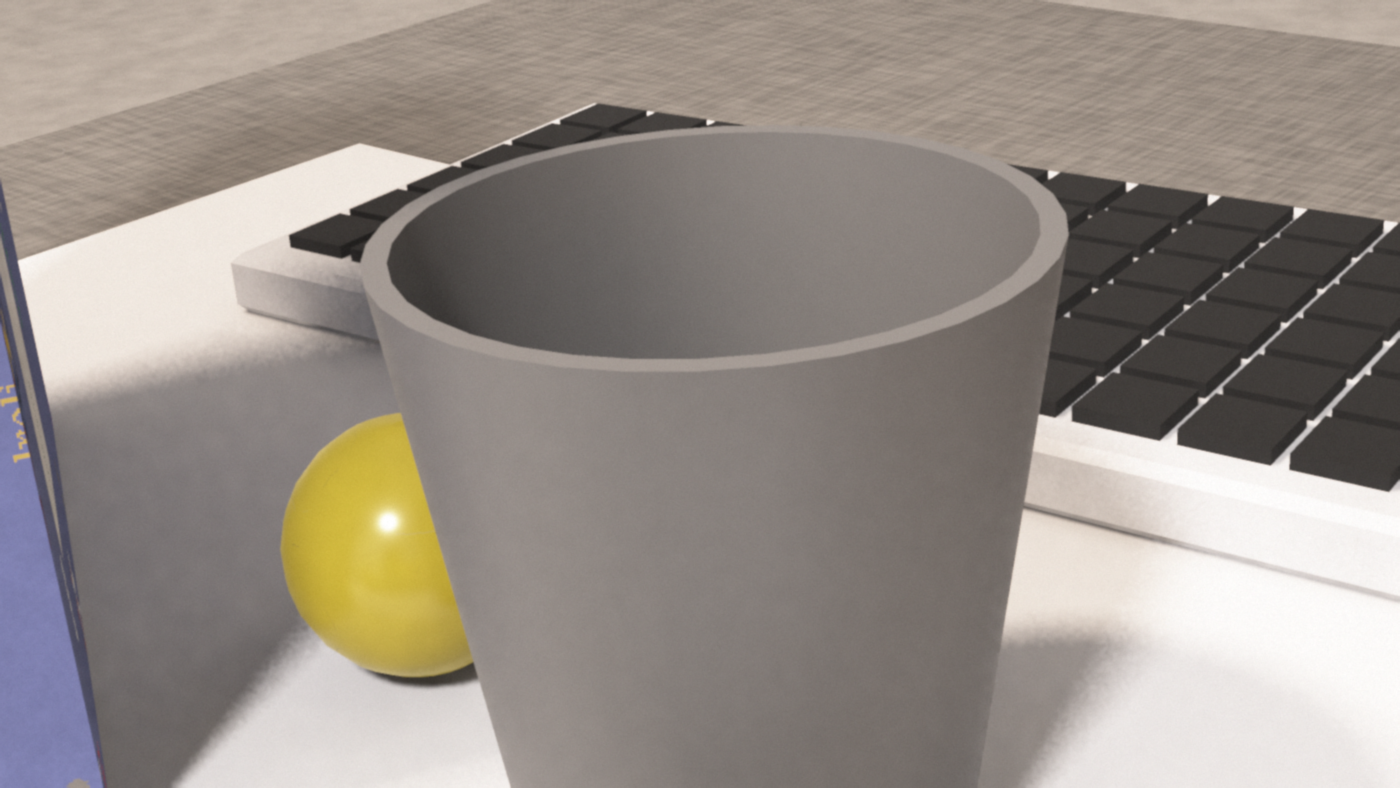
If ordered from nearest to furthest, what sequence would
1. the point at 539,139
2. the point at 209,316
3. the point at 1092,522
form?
the point at 1092,522
the point at 209,316
the point at 539,139

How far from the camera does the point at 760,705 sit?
0.698 feet

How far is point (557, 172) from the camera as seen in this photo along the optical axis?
255 millimetres

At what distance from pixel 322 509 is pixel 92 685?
53 mm

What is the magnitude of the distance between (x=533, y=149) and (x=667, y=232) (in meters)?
0.23

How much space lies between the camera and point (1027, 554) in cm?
32.9

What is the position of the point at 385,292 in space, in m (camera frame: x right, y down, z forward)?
(-0.034, -0.011, 0.214)

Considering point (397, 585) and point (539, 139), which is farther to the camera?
point (539, 139)

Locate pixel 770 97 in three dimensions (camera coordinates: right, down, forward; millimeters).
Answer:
(20, -86, 583)

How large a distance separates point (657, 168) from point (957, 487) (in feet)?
0.24

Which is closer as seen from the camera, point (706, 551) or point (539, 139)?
point (706, 551)

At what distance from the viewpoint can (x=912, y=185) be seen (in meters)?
0.25

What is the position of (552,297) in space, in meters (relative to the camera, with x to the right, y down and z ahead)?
(-0.019, -0.012, 0.258)

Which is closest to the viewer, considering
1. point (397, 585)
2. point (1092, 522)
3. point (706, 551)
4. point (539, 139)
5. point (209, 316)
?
point (706, 551)

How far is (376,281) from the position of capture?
0.714 feet

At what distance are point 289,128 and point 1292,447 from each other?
1.136ft

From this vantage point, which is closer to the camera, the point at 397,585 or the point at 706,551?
the point at 706,551

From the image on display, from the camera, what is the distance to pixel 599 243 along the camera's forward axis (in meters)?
0.26

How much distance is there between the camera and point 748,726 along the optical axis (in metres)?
0.21

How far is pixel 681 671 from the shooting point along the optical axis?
0.691 feet

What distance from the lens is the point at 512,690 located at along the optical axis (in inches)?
8.91

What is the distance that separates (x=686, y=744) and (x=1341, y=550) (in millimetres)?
138

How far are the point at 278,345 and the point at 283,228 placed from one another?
0.08 metres
